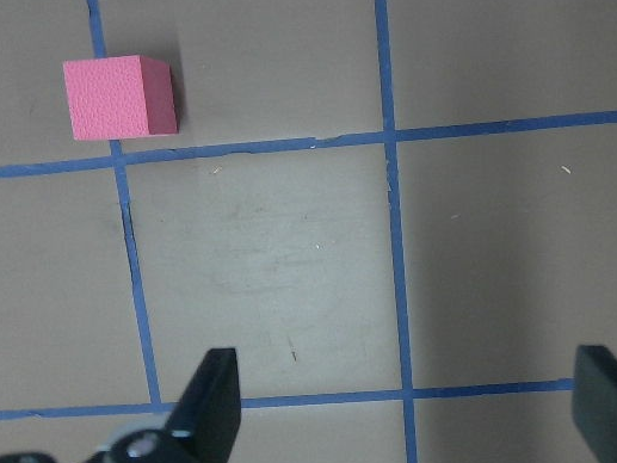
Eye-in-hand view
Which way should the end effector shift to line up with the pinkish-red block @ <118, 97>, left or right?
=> left
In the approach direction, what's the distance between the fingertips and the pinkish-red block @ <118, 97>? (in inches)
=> 11.1
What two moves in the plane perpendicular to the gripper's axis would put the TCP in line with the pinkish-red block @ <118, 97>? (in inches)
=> 8.1 to the left, 3.0 up
